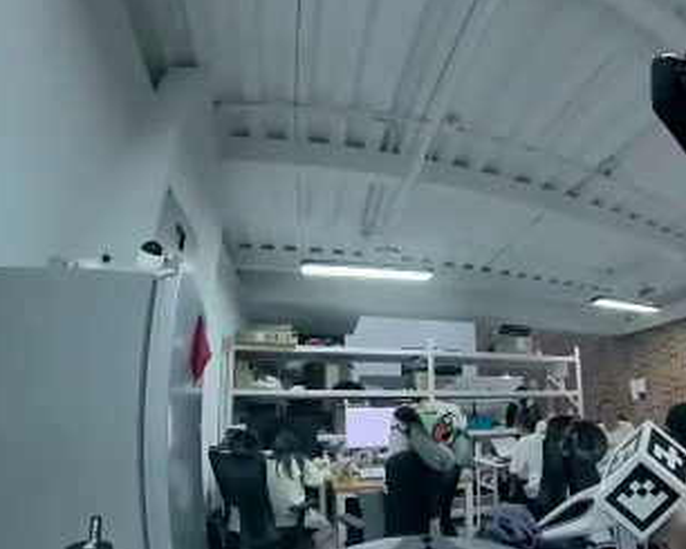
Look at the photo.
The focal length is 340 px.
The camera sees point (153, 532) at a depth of 0.51 meters.
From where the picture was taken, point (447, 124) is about 2.02 meters away.
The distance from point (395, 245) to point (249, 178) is 1.55 meters.
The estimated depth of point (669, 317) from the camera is 3.15 meters.
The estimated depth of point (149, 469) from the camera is 0.56 meters.
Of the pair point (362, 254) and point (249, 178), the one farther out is point (362, 254).
